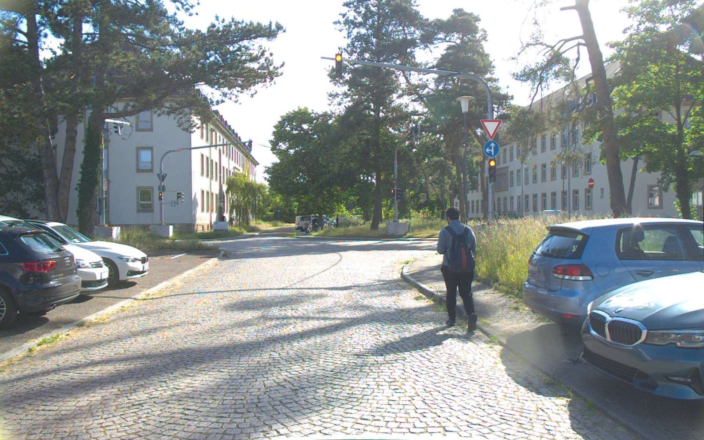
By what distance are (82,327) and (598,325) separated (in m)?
7.56

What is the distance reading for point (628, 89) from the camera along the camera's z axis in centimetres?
3540

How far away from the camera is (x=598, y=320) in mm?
5492

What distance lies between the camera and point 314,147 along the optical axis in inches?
2393

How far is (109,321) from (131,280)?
404 cm

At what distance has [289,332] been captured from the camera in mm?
8202

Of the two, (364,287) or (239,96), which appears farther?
(239,96)

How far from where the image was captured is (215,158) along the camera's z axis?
6746 centimetres

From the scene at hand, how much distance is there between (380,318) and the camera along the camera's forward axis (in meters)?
9.33

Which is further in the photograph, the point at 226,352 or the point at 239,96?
the point at 239,96

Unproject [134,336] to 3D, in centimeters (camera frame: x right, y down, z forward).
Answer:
(-311, 158, 822)

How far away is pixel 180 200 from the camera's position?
45.2m

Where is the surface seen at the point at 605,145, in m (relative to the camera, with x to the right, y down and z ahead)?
(10.63, -2.89, 25.41)

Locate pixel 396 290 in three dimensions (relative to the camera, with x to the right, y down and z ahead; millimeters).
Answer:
(866, 1567, 13179)

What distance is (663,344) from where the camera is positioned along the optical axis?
4707 millimetres

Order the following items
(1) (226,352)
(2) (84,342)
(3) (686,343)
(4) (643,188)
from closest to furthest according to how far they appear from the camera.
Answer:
(3) (686,343)
(1) (226,352)
(2) (84,342)
(4) (643,188)

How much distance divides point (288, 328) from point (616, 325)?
4.68 m

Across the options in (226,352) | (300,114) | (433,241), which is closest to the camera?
(226,352)

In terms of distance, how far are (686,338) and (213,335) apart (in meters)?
5.73

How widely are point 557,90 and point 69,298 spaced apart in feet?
79.2

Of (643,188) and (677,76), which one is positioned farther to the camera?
(643,188)

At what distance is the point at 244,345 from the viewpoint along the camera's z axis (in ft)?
24.1

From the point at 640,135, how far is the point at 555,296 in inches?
1065
